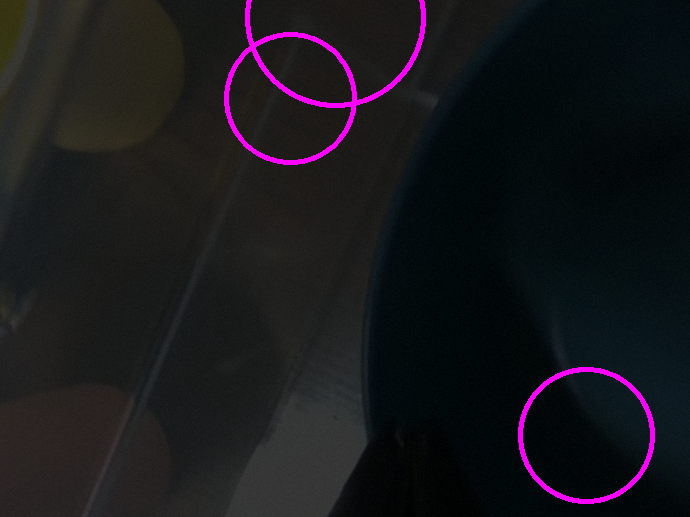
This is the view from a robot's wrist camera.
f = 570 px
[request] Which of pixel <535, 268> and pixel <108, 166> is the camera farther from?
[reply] pixel <108, 166>
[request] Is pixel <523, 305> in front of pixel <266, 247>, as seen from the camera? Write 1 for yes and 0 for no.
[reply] 1
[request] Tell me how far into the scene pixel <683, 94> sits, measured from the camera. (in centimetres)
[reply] 12.5 centimetres
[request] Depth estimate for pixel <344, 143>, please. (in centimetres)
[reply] 19.6 centimetres
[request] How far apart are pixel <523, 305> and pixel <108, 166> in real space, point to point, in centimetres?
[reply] 15.7 centimetres
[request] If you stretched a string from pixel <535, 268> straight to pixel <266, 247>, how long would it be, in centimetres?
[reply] 9.9 centimetres
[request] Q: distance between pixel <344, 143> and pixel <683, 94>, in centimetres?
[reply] 10.6 centimetres
